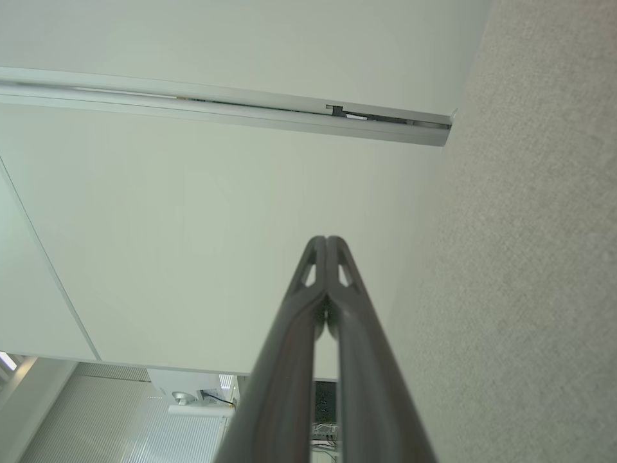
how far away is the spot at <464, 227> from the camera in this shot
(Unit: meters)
Approx. 0.282 meters.
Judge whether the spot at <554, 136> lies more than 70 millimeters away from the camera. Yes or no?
Yes.
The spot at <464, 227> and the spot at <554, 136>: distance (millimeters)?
Approx. 118 millimeters.
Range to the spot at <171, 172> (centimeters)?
Approx. 74.6 centimeters.
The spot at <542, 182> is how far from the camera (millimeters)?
Approx. 185 millimeters.
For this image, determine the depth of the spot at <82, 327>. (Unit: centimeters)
Approx. 109.2 centimeters.
